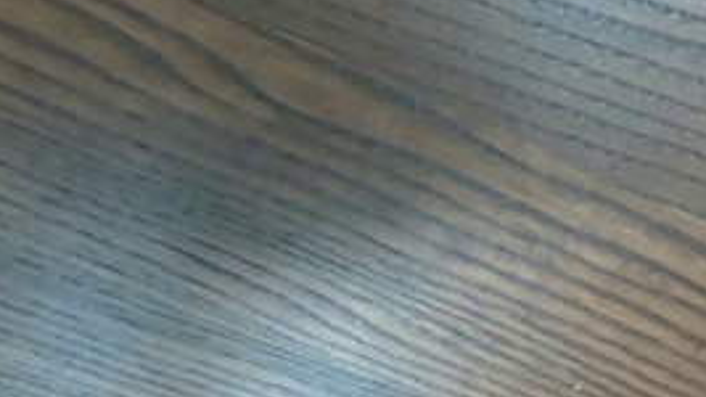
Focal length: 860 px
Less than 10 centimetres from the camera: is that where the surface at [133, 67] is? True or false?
false

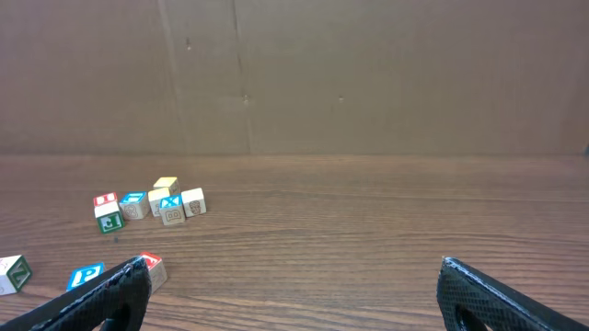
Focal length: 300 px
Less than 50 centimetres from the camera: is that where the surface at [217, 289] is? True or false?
true

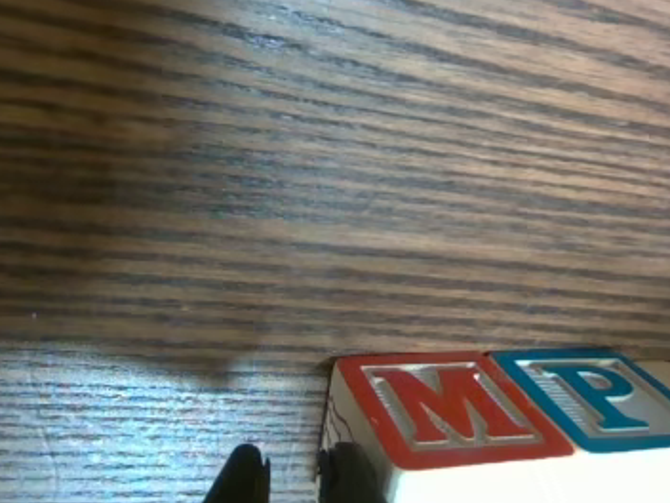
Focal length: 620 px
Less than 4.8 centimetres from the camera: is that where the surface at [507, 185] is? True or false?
false

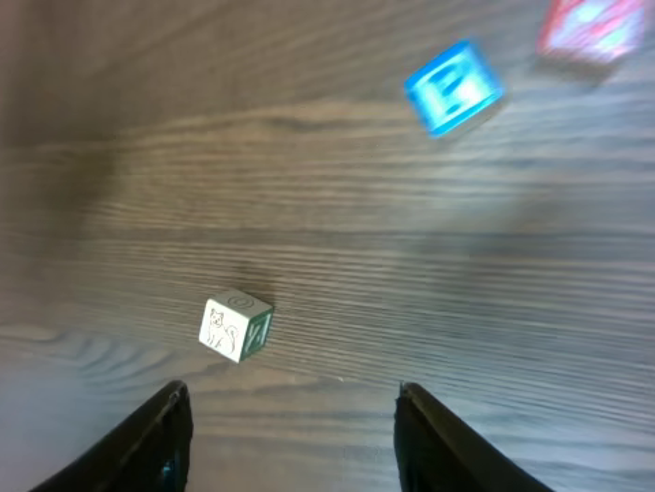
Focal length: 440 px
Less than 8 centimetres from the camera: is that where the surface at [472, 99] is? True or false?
false

